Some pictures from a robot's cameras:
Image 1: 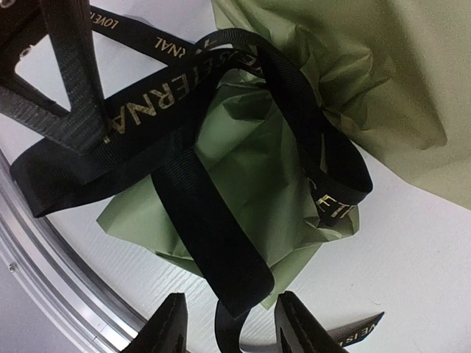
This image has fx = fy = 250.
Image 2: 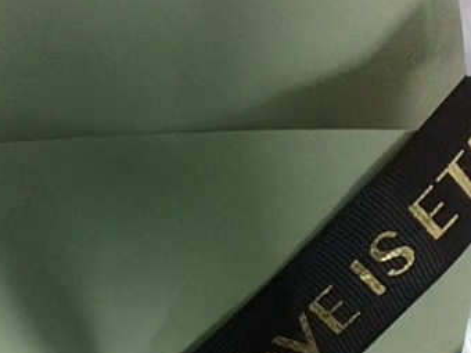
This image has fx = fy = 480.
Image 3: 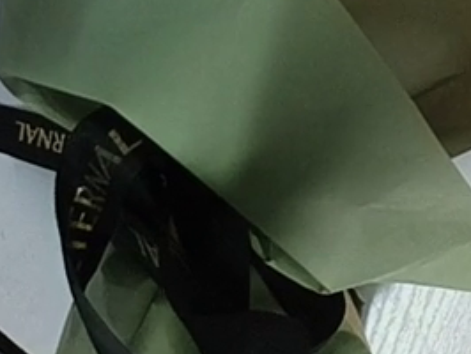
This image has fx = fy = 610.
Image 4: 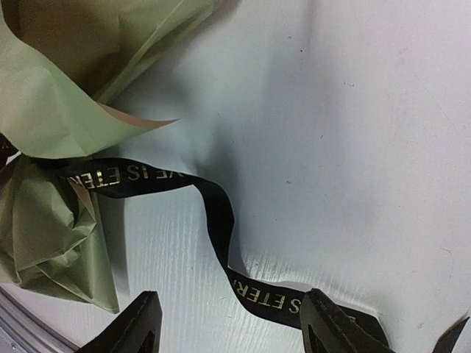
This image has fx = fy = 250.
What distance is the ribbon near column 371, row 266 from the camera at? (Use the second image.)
8.4 cm.
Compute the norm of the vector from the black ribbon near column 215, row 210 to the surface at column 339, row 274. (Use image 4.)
9.4 cm.
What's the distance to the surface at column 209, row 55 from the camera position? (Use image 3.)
13.4 cm.
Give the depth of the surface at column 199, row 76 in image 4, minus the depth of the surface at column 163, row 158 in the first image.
6.5 cm.
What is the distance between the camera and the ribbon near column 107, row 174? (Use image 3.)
17.6 cm.
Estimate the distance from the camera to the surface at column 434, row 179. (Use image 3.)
11.9 cm.
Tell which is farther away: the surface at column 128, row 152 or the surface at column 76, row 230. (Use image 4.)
The surface at column 128, row 152.
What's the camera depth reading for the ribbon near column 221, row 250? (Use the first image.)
10.4 cm.
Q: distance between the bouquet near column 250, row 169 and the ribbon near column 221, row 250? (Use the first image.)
4.5 cm.
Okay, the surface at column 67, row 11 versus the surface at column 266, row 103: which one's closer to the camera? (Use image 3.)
The surface at column 266, row 103.
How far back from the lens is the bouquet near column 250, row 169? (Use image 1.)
12.9 cm.
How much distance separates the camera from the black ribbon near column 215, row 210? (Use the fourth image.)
16.4 cm.
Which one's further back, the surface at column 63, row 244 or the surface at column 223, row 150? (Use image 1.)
The surface at column 63, row 244.
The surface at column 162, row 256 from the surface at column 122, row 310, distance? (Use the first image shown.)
11.7 cm.
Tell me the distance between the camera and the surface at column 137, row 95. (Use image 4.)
18.0 cm.
